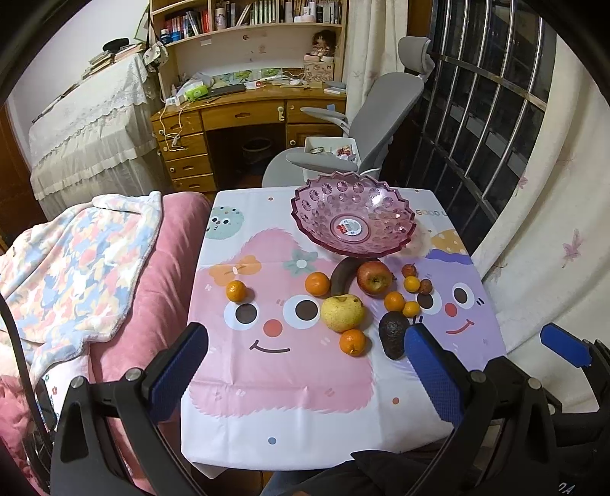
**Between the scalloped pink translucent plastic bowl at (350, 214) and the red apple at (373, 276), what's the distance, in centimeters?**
22.2 centimeters

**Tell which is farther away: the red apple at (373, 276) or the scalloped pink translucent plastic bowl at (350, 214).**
the scalloped pink translucent plastic bowl

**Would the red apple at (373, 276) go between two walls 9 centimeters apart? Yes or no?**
yes

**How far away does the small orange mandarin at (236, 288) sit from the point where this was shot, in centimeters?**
41.3 centimeters

